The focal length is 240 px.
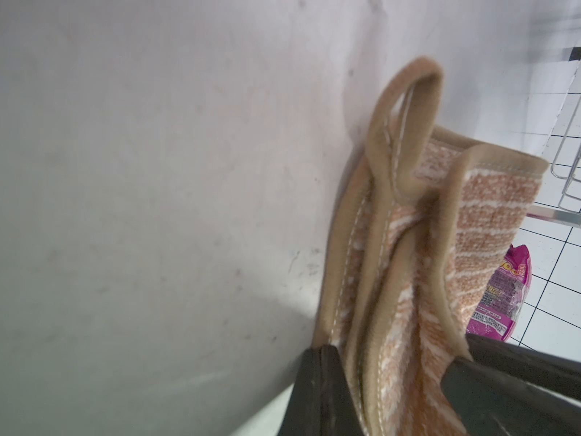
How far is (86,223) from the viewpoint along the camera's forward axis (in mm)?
39

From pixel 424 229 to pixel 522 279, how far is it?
13.46 inches

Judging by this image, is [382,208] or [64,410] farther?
[382,208]

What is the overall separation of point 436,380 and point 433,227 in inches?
2.44

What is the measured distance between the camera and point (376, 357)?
0.087m

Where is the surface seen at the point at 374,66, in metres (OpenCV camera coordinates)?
(0.023, -0.039, 0.066)

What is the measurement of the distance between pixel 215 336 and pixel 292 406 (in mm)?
28

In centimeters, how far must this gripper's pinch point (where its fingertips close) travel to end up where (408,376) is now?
5.0

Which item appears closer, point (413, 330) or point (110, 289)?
point (110, 289)

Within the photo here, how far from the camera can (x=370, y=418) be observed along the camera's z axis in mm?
92

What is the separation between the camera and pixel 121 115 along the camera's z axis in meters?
0.037

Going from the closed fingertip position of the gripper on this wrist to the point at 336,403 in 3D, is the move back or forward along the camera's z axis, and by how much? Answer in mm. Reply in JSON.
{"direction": "back", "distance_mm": 30}

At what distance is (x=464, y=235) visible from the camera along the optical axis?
0.099 m

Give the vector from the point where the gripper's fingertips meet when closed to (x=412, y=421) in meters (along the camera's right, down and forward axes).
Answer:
(0.051, 0.038, 0.014)

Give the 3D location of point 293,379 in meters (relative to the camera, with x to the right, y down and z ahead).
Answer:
(0.001, 0.056, 0.091)

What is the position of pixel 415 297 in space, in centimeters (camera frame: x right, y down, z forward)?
(4.9, 2.9, 9.3)

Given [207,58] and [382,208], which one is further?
[382,208]

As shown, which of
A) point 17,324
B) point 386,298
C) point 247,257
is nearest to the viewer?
point 17,324

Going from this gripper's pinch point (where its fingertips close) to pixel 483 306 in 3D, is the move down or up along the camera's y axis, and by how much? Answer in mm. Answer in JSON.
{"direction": "down", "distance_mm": 61}

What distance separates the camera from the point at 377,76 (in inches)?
2.71

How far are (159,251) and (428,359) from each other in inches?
4.31

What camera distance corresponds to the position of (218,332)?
6.3 centimetres

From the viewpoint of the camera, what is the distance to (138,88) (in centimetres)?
3.7

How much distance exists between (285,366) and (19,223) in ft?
0.258

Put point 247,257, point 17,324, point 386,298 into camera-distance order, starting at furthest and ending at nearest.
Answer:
1. point 386,298
2. point 247,257
3. point 17,324

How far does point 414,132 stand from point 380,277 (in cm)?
4.6

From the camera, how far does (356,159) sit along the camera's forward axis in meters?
0.077
